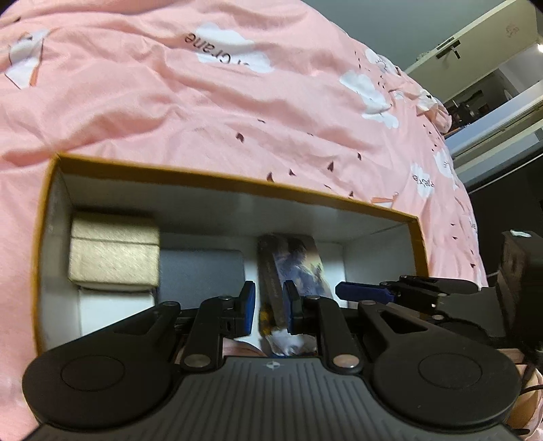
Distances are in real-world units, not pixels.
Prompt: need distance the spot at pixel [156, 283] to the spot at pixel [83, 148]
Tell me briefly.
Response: Around 126 mm.

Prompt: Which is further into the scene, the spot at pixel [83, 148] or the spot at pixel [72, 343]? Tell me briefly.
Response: The spot at pixel [83, 148] lies farther out.

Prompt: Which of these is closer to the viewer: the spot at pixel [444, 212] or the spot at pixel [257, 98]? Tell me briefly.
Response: The nearer one is the spot at pixel [257, 98].

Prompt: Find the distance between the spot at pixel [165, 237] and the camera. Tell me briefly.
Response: Its depth is about 200 mm.

